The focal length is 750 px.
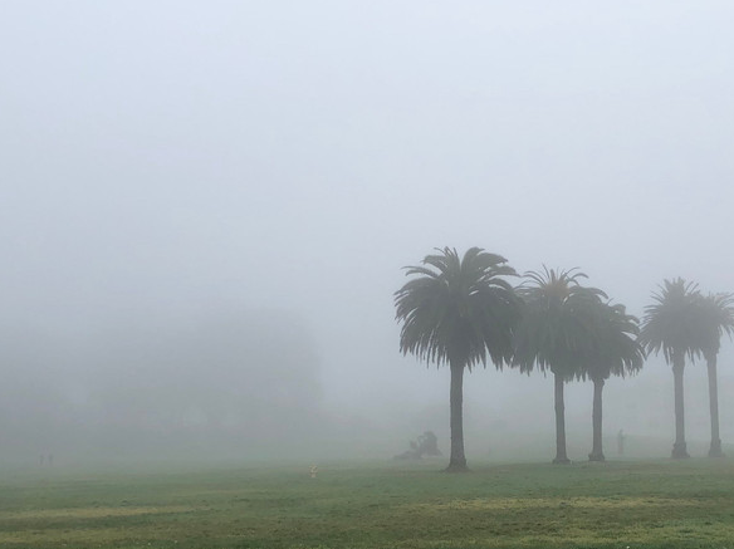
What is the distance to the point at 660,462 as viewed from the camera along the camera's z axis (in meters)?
48.6

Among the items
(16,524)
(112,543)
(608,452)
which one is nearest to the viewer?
(112,543)

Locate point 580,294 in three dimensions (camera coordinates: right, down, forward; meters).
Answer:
(15.81, 1.65, 55.64)

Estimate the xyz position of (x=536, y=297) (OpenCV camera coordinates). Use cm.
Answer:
(1264, 185, 5606)

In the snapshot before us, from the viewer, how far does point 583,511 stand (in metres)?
21.7

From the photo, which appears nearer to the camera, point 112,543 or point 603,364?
point 112,543

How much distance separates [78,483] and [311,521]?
2677cm

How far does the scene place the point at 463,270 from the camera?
50484 mm

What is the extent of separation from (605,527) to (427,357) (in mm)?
33042

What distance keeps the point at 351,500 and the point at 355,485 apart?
7.58m

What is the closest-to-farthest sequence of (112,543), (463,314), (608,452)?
1. (112,543)
2. (463,314)
3. (608,452)

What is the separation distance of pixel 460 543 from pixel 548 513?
19.8 feet

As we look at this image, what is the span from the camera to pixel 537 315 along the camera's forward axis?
5477cm

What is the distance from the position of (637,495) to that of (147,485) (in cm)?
2483

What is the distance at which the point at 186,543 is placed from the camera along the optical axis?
699 inches

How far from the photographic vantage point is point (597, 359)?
55.8m

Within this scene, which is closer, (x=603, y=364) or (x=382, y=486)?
(x=382, y=486)

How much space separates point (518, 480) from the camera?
116 feet

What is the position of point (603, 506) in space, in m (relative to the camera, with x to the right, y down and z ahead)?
(7.45, 7.33, 22.82)

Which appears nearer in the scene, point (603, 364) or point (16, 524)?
point (16, 524)

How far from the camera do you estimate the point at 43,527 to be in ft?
71.7

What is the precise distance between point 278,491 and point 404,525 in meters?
13.0

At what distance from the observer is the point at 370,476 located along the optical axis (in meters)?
41.3
